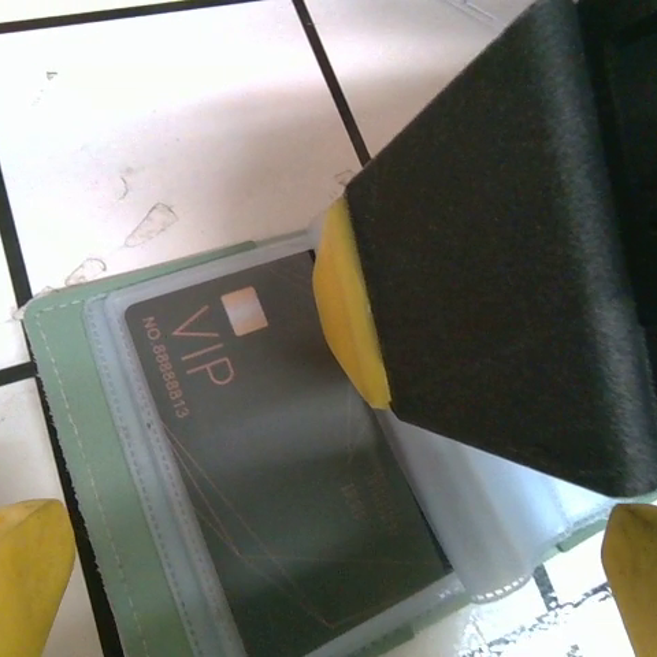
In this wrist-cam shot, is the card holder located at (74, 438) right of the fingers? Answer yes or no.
no

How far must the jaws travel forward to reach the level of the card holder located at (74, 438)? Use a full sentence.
The forward distance from the fingertips along the approach axis to the card holder located at (74, 438) is 2.8 cm.

